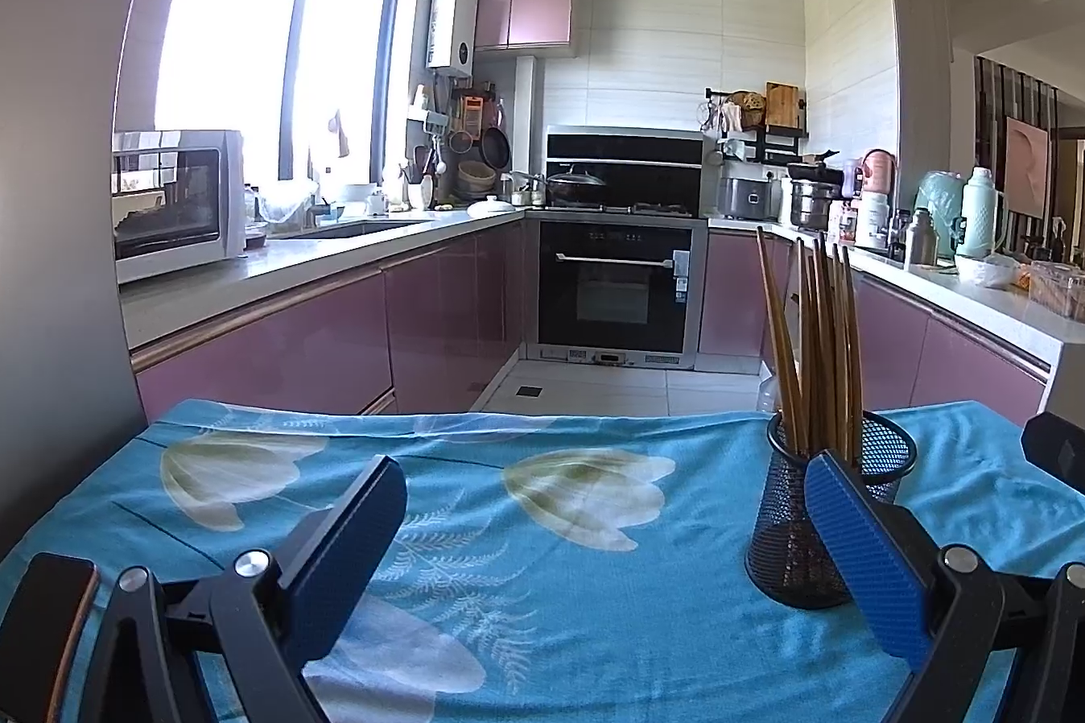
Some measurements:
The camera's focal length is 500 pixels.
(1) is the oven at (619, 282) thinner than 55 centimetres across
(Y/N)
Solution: N
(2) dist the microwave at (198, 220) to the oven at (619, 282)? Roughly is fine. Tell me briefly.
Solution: About 201 centimetres.
